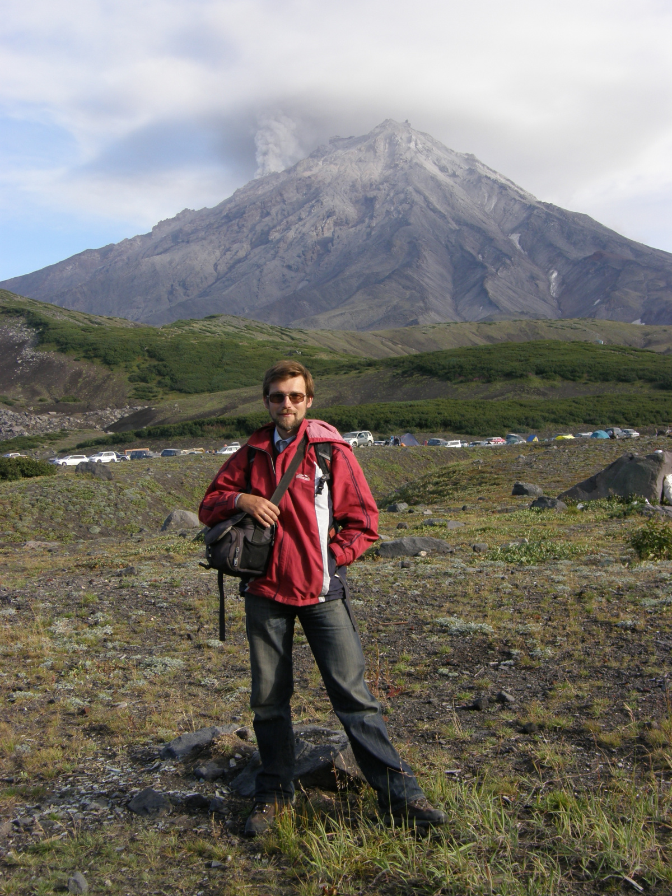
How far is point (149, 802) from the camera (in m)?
3.94
